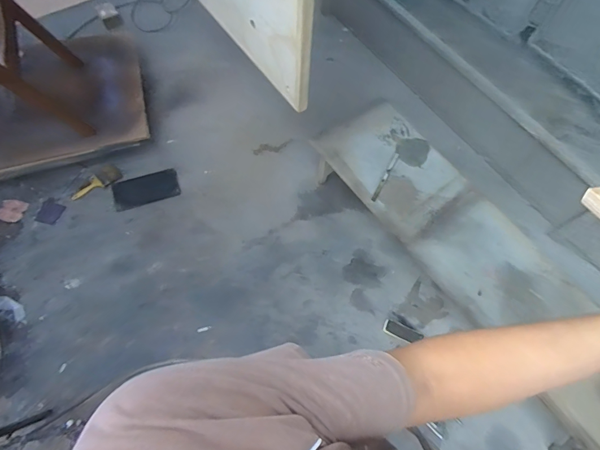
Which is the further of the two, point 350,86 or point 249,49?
point 350,86

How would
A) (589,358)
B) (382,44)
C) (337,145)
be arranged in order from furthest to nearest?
(382,44) > (337,145) > (589,358)

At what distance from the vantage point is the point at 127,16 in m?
2.20

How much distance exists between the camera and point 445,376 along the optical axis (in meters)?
0.39

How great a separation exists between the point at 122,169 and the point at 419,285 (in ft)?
4.97

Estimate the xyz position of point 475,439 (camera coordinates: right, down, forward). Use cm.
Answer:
(65.0, 79.4, 138.0)

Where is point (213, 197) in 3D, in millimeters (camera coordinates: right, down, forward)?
(-421, -136, 1807)

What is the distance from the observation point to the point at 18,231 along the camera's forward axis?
1.74m

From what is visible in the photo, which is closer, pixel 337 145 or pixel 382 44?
pixel 337 145

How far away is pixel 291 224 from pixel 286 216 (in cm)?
4.4

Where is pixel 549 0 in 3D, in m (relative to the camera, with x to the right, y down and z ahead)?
(1.161, -1.043, 1.733)

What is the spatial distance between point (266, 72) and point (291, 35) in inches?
11.61

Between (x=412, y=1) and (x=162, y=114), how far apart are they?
155.8cm

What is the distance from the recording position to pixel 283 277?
1655mm

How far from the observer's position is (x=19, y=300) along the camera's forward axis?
1603mm

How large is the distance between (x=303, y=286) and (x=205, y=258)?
45.6cm

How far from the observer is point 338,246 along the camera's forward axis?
67.05 inches

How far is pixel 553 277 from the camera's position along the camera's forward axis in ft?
4.41

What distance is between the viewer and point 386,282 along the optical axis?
5.498 feet

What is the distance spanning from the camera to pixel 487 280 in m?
1.36

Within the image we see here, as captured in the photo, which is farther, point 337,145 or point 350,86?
point 350,86

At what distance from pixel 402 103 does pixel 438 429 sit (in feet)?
5.60

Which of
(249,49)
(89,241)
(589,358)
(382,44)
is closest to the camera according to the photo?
(589,358)
